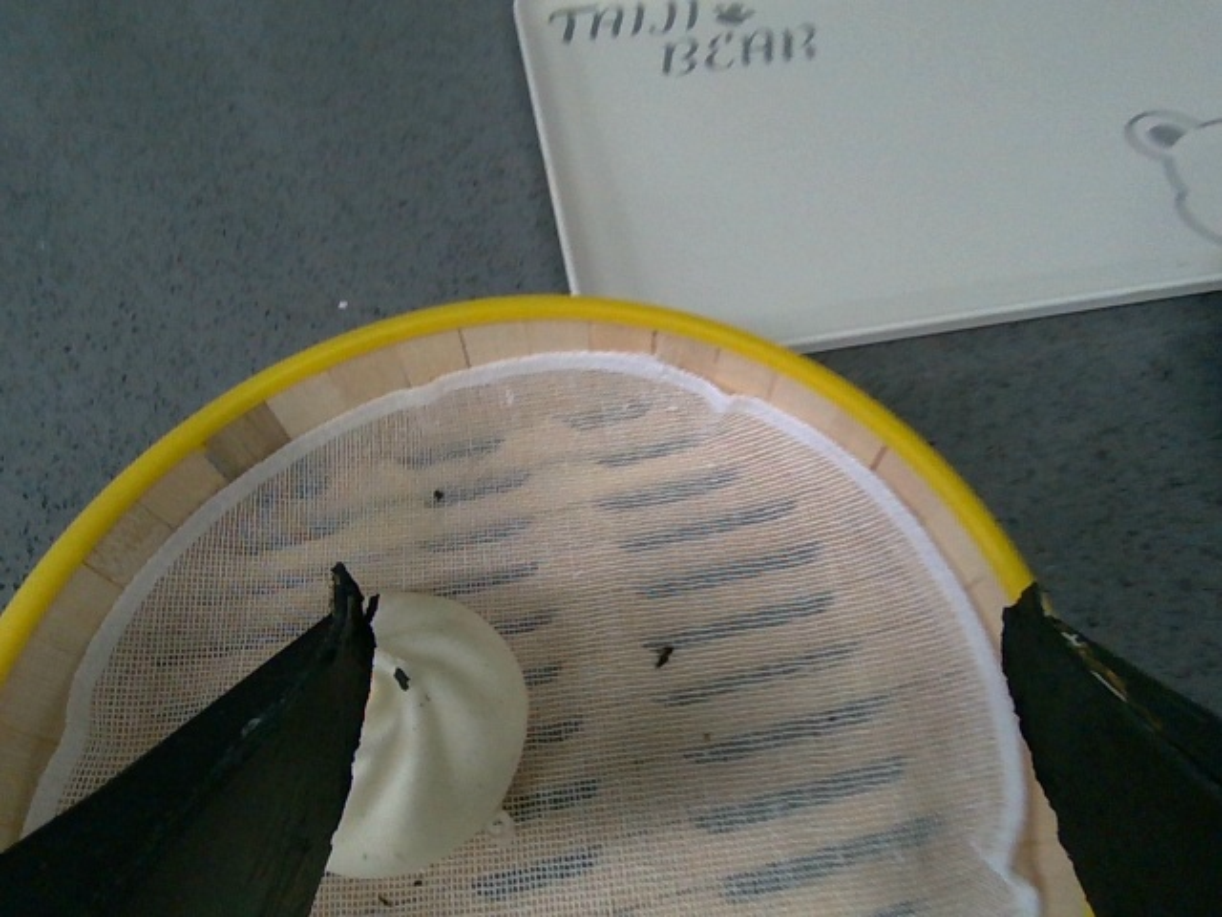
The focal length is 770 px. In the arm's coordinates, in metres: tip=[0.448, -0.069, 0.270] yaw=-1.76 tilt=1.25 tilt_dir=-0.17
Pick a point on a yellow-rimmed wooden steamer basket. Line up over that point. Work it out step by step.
Yellow-rimmed wooden steamer basket: at (722, 562)
Spot straight below the gripper: (663, 831)
Gap right in the picture ~ 0.018 m
Gap up in the picture ~ 0.065 m
Picture right, in the arm's axes = (cos(yaw), sin(yaw)) = (cos(-1.76), sin(-1.76)) = (-0.188, -0.982)
Picture up, in the arm's axes = (-sin(yaw), cos(yaw)) = (0.982, -0.188)
Move = gap right * picture right + gap up * picture up = 0.018 * (-0.188, -0.982) + 0.065 * (0.982, -0.188) = (0.060, -0.030) m
Target = tip + move = (0.448, -0.069) + (0.060, -0.030) = (0.508, -0.099) m
Distance to move = sqrt(0.060**2 + (-0.030)**2) = 0.067 m
Lined up already (within 0.02 m)? 0.067 >= 0.02, so no
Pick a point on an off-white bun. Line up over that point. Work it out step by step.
Off-white bun: at (440, 753)
Spot straight below the gripper: (663, 831)
Gap right in the picture ~ -0.044 m
Gap up in the picture ~ 0.005 m
Picture right, in the arm's axes = (cos(yaw), sin(yaw)) = (cos(-1.76), sin(-1.76)) = (-0.188, -0.982)
Picture up, in the arm's axes = (-sin(yaw), cos(yaw)) = (0.982, -0.188)
Move = gap right * picture right + gap up * picture up = -0.044 * (-0.188, -0.982) + 0.005 * (0.982, -0.188) = (0.013, 0.042) m
Target = tip + move = (0.448, -0.069) + (0.013, 0.042) = (0.461, -0.027) m
Distance to move = sqrt(0.013**2 + 0.042**2) = 0.044 m
Lined up already (within 0.02 m)? 0.044 >= 0.02, so no
